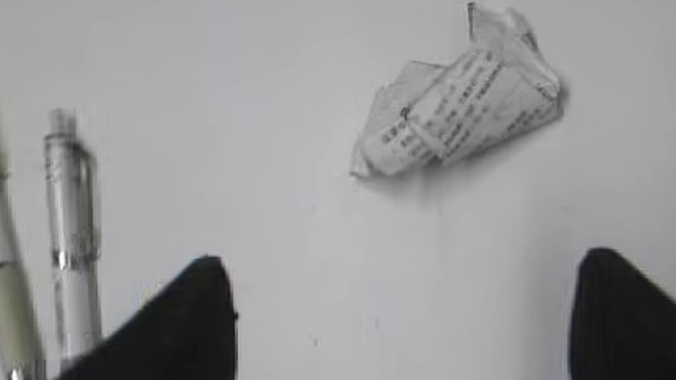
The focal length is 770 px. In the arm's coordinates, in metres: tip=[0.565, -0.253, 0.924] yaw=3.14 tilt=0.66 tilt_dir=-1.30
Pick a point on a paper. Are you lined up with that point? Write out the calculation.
Paper: pixel (459, 112)
Spot straight below the gripper: (483, 313)
Gap right in the image ≈ -0.003 m
Gap up in the image ≈ 0.060 m
Image right, in the arm's axes = (cos(yaw), sin(yaw)) = (cos(3.14), sin(3.14)) = (-1.000, 0.002)
Image up, in the arm's axes = (-sin(yaw), cos(yaw)) = (-0.002, -1.000)
Move = gap right × image right + gap up × image up = -0.003 × (-1.000, 0.002) + 0.060 × (-0.002, -1.000) = (0.003, -0.060) m
New position = tip + move = (0.565, -0.253) + (0.003, -0.060) = (0.568, -0.313) m
Length of the move = √(0.003² + (-0.060)²) = 0.060 m
Lined up (within 0.02 m)? 0.060 ≥ 0.02, so no
